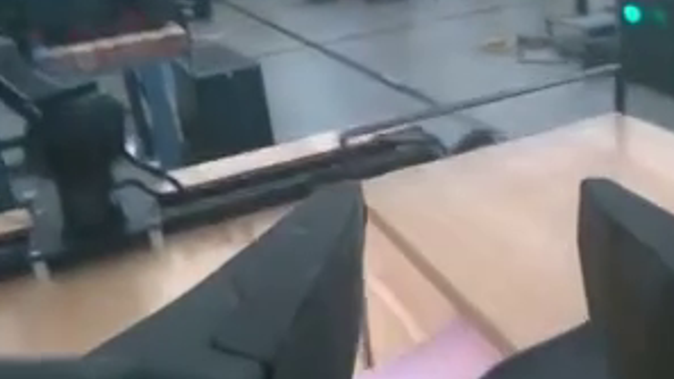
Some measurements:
Can you tell if the surface at (656, 373) is more than 3.6 cm away from the camera? Return JSON.
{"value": true}
Where along the depth axis is the surface at (638, 51), counting from the camera? Measure in centimeters. Return JSON.
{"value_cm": 363.4}
Find the real distance, not the image one, between the surface at (339, 318) and the surface at (479, 23). Measure in centimeters. Return JSON.
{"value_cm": 493.0}
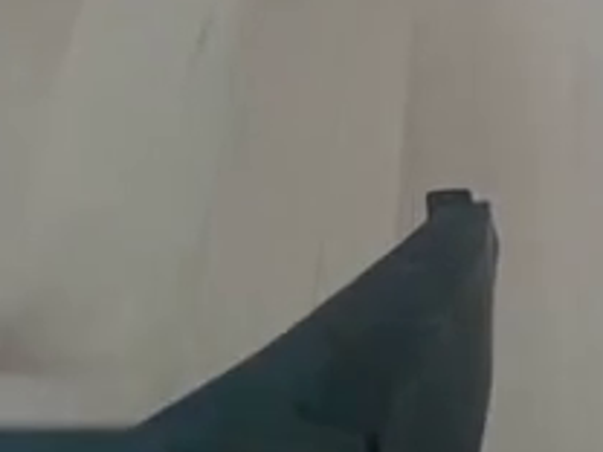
Can you tell if the surface at (186, 114) is more than 20 cm away from the camera? Return JSON.
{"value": true}
Where along the depth axis is the surface at (447, 59), counting from the camera? Measure in centimeters. Return JSON.
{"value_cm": 25.7}
Find the real distance, not the image one, between the surface at (447, 59) and the surface at (534, 323). Measure in centimeters. Return JSON.
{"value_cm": 7.9}
